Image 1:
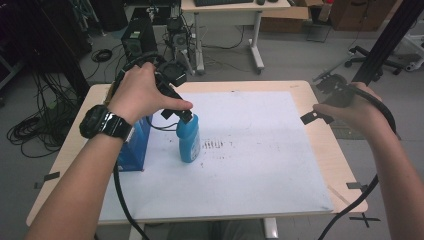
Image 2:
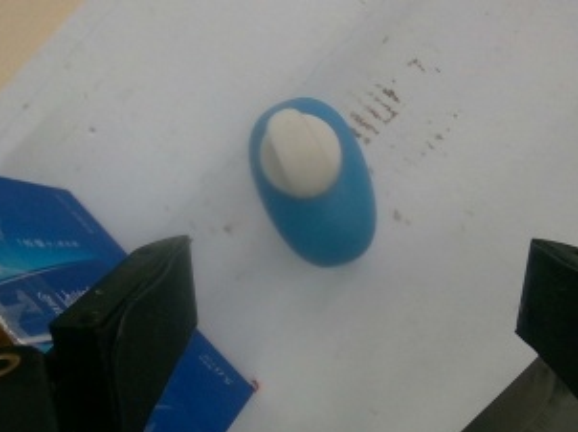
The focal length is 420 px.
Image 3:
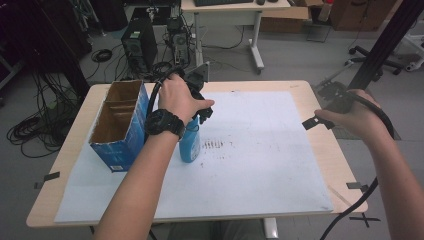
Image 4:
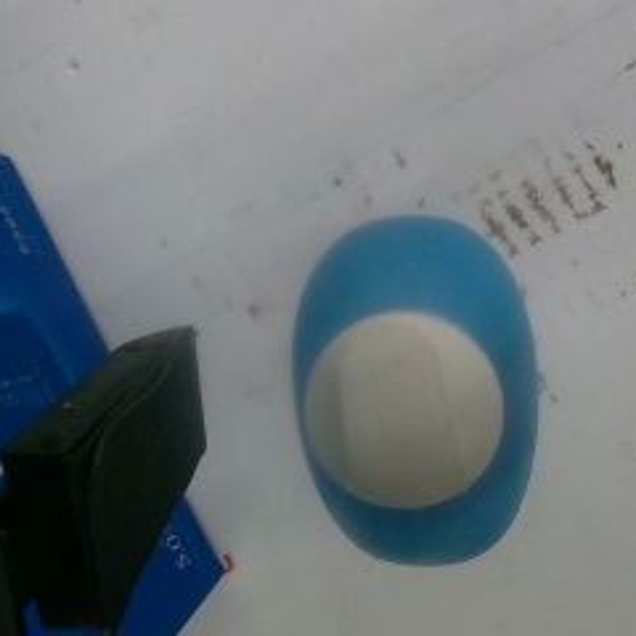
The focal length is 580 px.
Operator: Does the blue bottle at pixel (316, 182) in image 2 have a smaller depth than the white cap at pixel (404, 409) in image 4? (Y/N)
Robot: N
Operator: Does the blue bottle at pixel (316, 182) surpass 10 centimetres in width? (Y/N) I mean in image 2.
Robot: N
